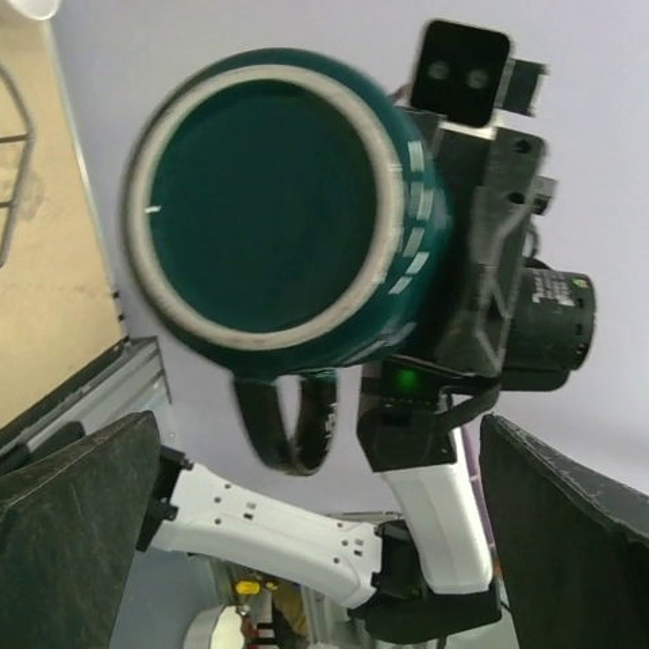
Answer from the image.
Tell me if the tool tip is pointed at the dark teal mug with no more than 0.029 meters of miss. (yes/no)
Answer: no
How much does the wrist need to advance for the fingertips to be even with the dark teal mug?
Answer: 0.03 meters
